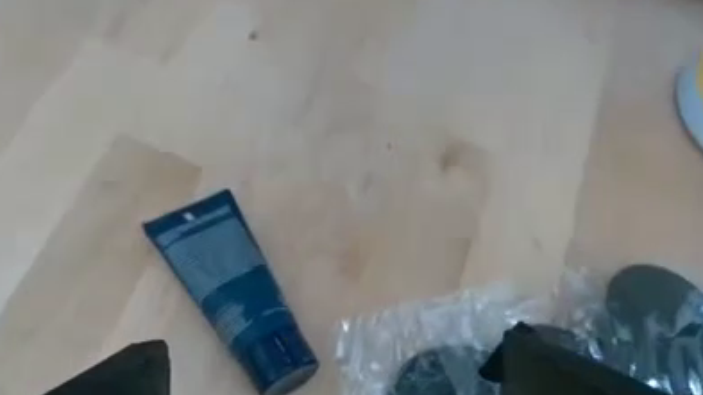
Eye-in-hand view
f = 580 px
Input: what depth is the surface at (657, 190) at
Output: It's 34.2 cm away.
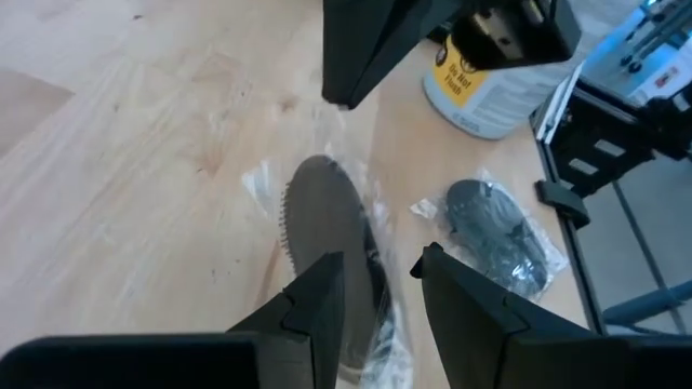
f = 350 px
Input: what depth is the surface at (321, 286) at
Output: It's 7.7 cm away.
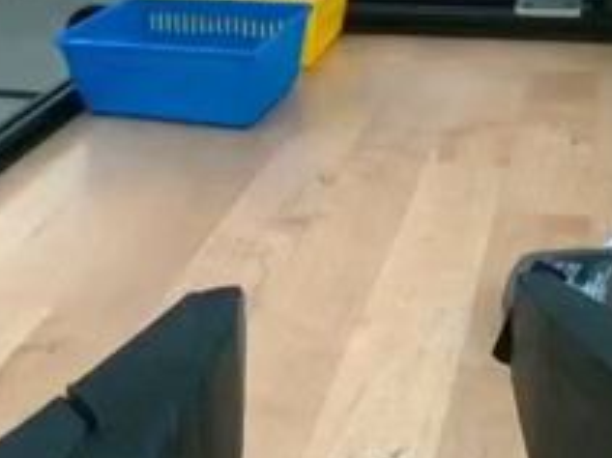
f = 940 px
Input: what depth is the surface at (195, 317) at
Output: It's 9.4 cm away.
